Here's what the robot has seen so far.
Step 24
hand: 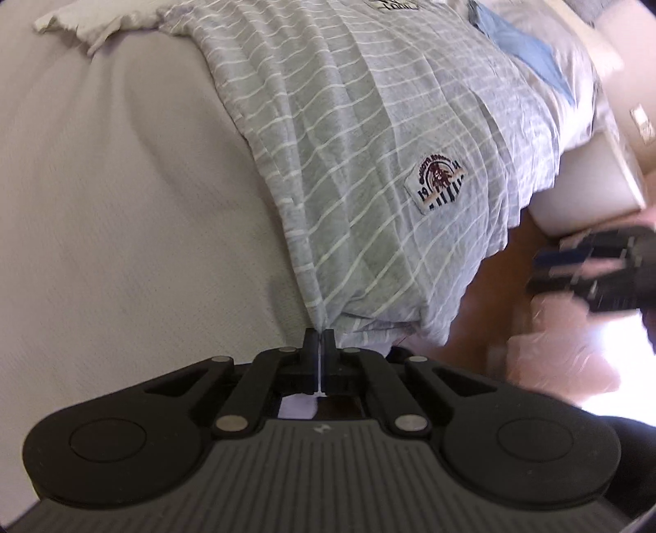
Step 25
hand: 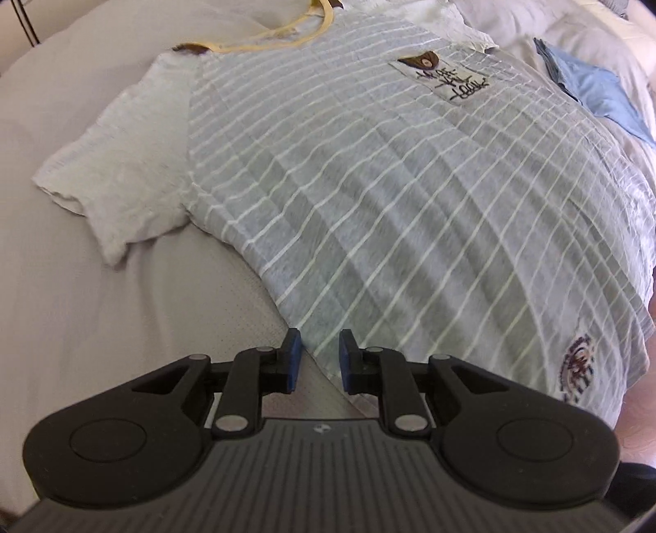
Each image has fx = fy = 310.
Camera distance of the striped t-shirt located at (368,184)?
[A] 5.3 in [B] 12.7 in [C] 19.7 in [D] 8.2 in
[D]

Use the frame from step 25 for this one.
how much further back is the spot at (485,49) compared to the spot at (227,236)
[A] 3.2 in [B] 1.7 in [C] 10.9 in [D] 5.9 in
[D]

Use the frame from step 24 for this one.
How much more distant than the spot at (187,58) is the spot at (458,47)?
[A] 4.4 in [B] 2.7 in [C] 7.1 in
[A]

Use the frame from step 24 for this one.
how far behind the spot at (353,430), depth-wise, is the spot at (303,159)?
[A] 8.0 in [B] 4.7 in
[B]

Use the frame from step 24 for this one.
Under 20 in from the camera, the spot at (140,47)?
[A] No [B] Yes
[B]

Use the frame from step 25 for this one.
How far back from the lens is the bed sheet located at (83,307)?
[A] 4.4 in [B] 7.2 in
[B]

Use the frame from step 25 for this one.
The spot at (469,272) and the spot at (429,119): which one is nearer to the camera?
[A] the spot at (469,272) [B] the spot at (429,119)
[A]

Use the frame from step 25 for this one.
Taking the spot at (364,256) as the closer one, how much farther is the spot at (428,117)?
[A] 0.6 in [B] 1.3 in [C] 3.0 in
[C]

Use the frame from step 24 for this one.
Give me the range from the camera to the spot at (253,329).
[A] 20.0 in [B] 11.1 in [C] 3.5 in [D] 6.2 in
[D]

